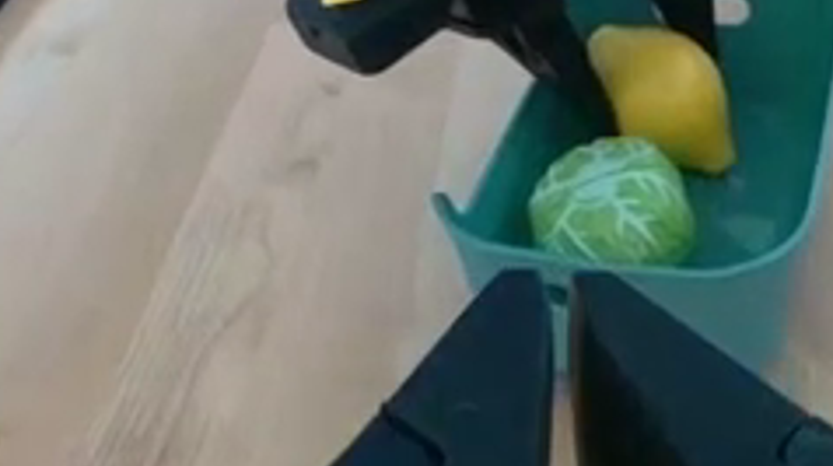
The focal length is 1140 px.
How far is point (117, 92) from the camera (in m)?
0.50
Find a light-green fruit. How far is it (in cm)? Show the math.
Location: (610, 211)
Edges: (530, 201), (687, 201)
Apparent span = 687 − 530 = 157 px
Actual span ≈ 4.6 cm
Distance = focal length × actual span / apparent span = 1140 × 4.6 / 157 = 33.4 cm
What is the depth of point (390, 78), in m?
0.48
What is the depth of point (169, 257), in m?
0.41
